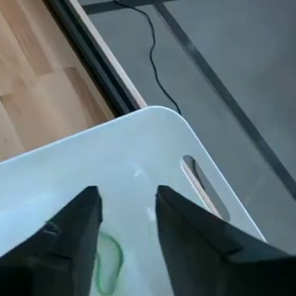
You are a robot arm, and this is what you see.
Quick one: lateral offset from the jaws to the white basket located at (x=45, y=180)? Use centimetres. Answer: left by 5.6 cm
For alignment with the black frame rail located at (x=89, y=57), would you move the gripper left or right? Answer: left
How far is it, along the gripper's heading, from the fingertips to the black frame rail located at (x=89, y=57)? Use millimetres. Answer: 218 mm
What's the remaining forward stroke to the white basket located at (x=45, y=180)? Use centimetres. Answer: 9.9 cm
